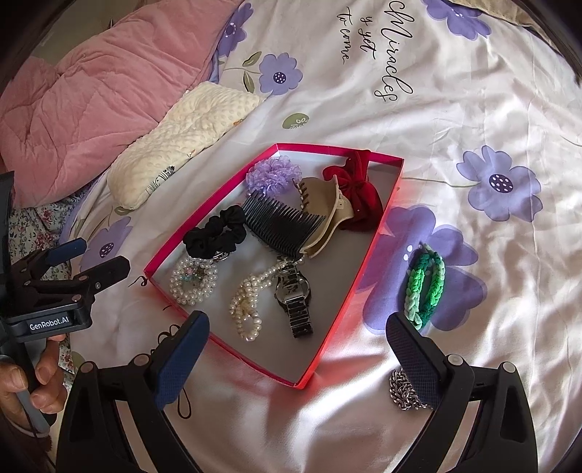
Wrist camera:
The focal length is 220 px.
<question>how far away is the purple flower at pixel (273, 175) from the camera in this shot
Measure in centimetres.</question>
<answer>27.6cm</answer>
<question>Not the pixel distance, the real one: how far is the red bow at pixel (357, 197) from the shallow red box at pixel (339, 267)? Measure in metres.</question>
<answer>0.086m</answer>
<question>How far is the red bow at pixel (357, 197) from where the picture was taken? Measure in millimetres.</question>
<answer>235mm</answer>
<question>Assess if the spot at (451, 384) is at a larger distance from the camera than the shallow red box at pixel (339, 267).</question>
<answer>no</answer>
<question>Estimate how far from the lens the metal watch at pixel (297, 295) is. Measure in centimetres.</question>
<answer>17.8cm</answer>
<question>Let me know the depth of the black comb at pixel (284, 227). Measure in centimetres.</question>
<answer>22.0cm</answer>
